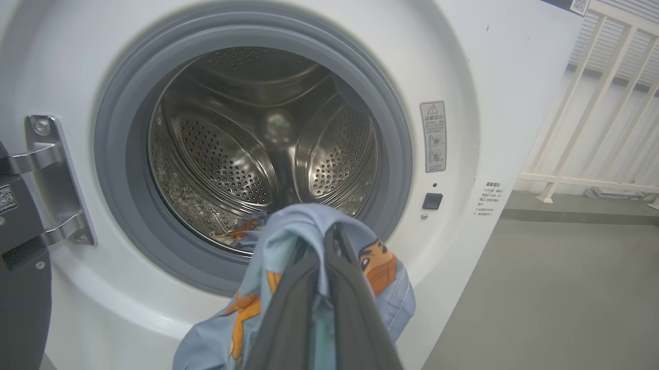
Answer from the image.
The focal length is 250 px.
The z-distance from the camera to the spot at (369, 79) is 23.6 cm.
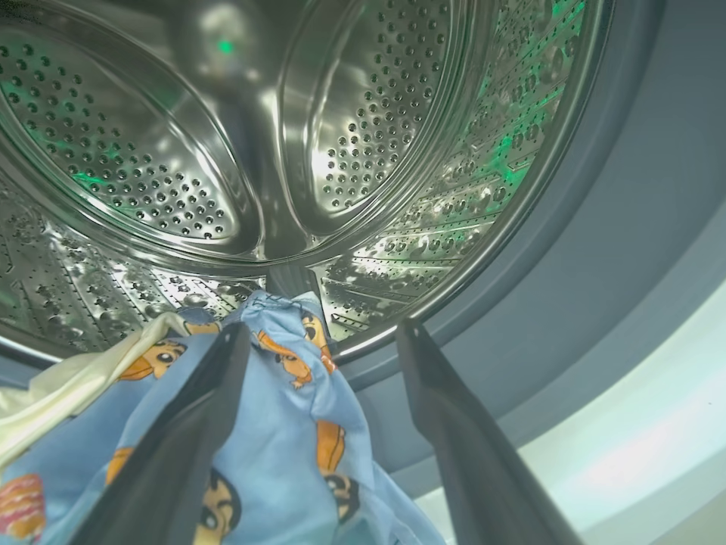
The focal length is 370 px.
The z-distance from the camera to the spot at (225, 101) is 34.3 cm.
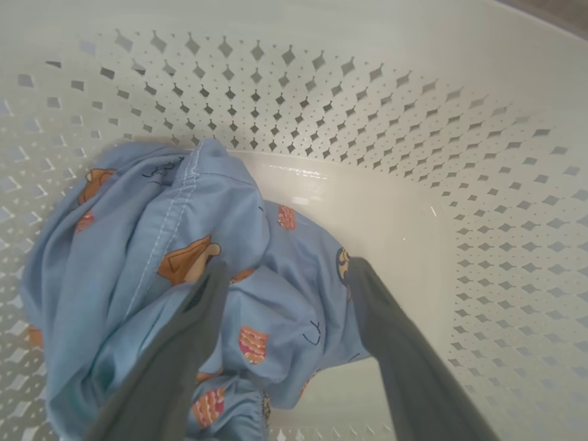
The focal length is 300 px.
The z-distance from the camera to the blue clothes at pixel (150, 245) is 16.3 cm.
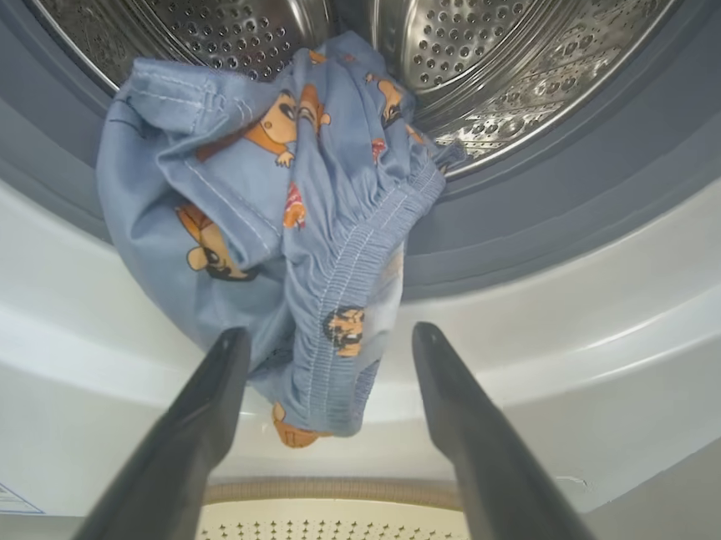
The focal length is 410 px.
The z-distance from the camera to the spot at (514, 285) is 19.0 cm.
